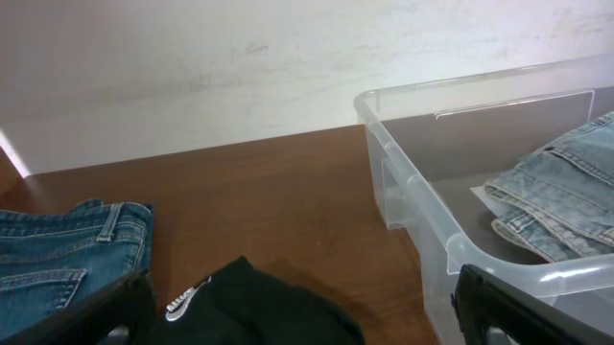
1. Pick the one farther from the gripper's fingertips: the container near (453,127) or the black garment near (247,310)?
container
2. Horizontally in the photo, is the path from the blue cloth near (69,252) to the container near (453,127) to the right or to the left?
right
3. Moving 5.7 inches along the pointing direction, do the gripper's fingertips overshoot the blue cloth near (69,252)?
nope
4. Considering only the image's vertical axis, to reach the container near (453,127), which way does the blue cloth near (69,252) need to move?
up
